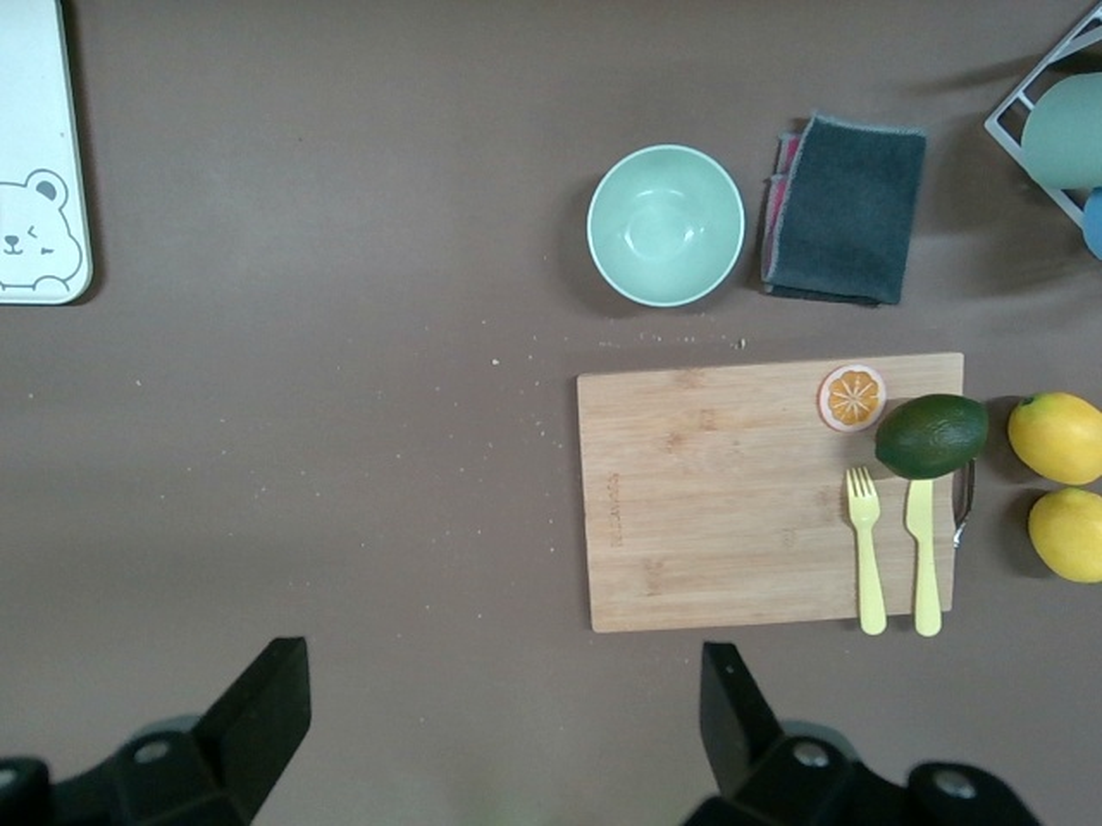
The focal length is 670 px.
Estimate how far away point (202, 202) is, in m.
0.563
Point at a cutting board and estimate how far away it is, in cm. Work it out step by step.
Location: (717, 520)
Endpoints: (769, 364), (784, 622)
Span in pixels = sqrt((784 - 769)**2 + (622 - 364)**2) = 258 px
Actual span ~ 23.7 cm
Depth = focal length * actual span / span in pixels = 670 * 23.7 / 258 = 61.5 cm
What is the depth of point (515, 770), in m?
0.653
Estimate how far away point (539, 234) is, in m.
0.563
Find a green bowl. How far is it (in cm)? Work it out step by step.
Location: (667, 215)
Endpoints: (666, 145), (666, 305)
Span in pixels = 305 - 145 = 160 px
Actual span ~ 12.1 cm
Depth = focal length * actual span / span in pixels = 670 * 12.1 / 160 = 50.7 cm
